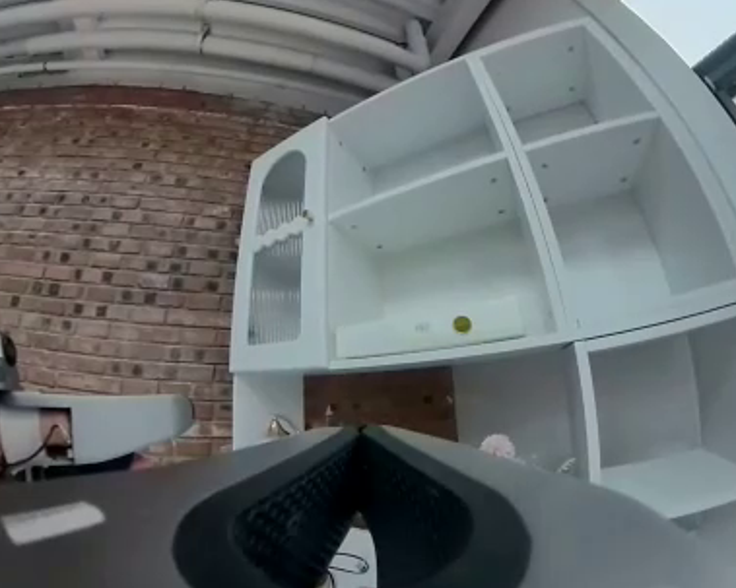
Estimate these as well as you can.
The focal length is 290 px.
the spot at [554, 204] camera depth: 581 mm
camera range to the spot at [230, 212]: 1011 mm
the spot at [278, 323] depth value: 606 mm
the spot at [319, 90] depth value: 1197 mm
lens-to-spot at [525, 171] distance: 425 mm
dist the spot at [449, 127] to the spot at [319, 90]: 820 mm
depth of the spot at [449, 127]: 731 mm
